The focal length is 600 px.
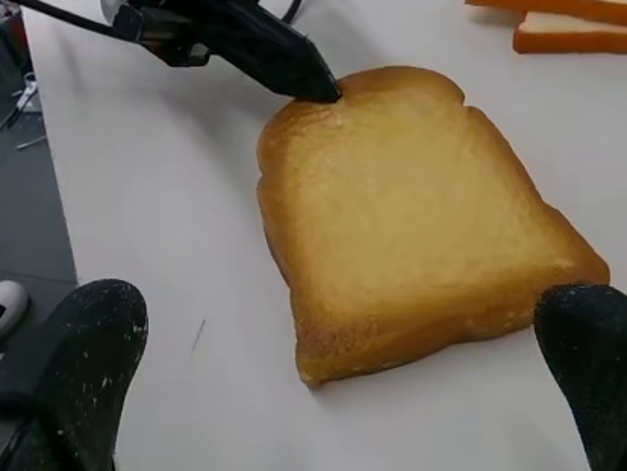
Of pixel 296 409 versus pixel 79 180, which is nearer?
pixel 296 409

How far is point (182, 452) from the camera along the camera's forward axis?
0.691 feet

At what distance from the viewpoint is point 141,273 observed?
0.268 m

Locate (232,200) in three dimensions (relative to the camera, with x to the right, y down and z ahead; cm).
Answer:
(-3.9, -1.7, 28.4)

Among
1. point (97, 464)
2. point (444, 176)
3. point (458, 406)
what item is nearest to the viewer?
point (97, 464)

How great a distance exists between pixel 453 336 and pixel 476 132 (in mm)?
107

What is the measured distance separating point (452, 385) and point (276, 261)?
0.090 metres

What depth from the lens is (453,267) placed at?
0.222 m

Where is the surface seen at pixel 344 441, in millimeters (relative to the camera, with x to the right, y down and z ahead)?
(11, 71, 202)

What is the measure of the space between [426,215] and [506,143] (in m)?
0.065

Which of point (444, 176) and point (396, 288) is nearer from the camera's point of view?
point (396, 288)

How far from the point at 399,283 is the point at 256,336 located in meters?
0.059

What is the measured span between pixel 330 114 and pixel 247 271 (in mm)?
95

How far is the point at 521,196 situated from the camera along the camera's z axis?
9.58 inches

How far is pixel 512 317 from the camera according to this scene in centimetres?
21.2

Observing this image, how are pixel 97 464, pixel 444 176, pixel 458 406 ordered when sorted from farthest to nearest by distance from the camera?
pixel 444 176, pixel 458 406, pixel 97 464

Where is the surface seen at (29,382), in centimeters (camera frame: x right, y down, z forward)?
(-3.4, 1.8, 6.8)

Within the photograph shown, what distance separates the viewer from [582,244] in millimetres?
225

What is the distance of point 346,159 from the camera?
27.7cm

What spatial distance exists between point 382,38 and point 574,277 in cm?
19.7

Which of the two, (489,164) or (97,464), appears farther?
(489,164)

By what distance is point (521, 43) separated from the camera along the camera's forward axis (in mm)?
329

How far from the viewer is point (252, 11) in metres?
0.298
